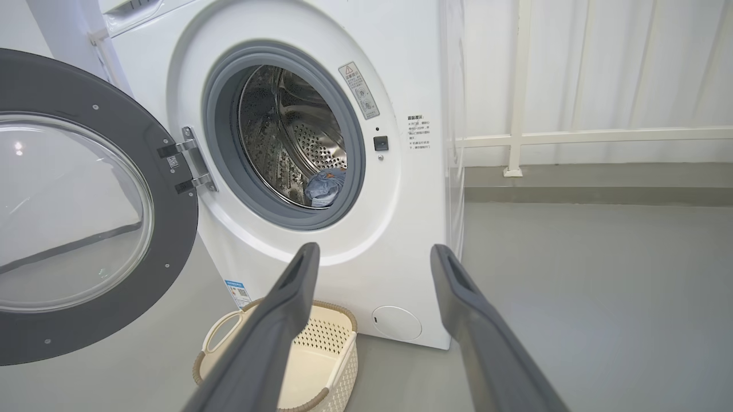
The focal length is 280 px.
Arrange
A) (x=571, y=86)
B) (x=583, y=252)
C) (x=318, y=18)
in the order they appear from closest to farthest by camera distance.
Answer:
(x=318, y=18) < (x=583, y=252) < (x=571, y=86)

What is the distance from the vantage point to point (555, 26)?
2.890ft

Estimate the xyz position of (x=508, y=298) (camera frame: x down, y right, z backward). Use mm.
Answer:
(233, 343, -683)

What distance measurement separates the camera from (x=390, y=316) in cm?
56.0

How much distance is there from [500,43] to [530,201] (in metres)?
0.561

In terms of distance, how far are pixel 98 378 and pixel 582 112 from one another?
64.05 inches

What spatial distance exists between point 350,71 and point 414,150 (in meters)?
0.139

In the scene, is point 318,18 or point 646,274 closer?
point 318,18

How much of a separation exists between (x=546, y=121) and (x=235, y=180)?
104.8 centimetres

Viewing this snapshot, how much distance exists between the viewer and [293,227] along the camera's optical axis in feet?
1.861

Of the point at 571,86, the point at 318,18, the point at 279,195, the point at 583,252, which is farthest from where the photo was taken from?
the point at 571,86

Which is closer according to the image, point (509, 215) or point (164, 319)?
point (164, 319)

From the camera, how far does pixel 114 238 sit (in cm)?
45.0

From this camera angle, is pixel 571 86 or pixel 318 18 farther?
pixel 571 86

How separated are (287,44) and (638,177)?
1.210 meters

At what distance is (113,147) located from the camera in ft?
1.419

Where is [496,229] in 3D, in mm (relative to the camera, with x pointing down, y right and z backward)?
(89, 442, -966)

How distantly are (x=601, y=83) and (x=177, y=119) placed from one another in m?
1.226

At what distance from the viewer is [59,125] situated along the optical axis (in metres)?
0.371

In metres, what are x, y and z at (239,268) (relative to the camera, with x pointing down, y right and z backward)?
(0.155, -0.303, -0.662)

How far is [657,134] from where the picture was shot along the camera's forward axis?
911 millimetres

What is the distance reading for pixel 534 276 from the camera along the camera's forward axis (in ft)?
2.427

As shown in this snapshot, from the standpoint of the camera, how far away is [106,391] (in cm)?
60.5
